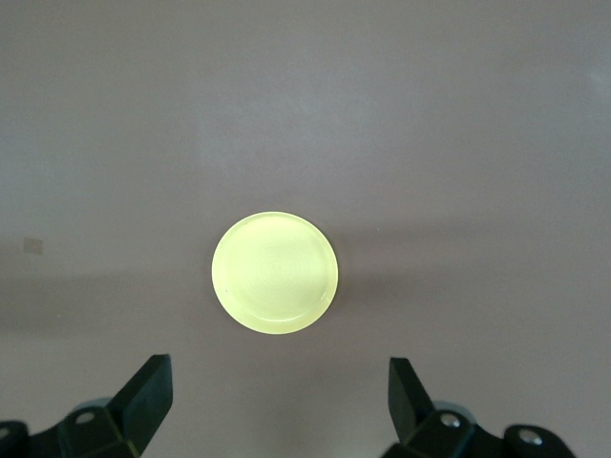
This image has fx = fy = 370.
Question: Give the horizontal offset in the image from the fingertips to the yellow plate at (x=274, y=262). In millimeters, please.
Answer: Should be 35 millimeters left.

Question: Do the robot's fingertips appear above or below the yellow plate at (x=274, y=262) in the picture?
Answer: The robot's fingertips appear below the yellow plate at (x=274, y=262) in the picture.

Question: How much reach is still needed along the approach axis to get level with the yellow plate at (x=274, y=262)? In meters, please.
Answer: 0.386 meters.

